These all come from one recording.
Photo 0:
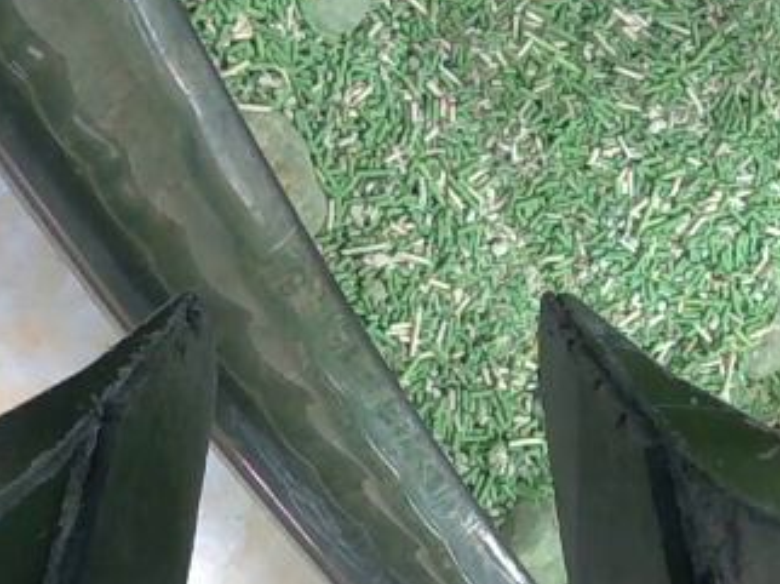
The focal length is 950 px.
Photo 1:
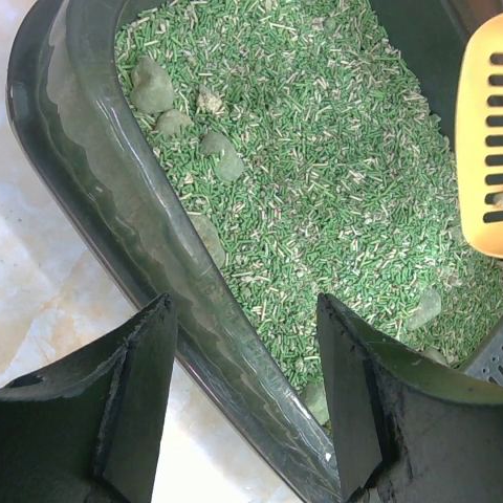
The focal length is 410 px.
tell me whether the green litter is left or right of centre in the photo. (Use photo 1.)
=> right
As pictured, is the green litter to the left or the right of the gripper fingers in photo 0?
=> right
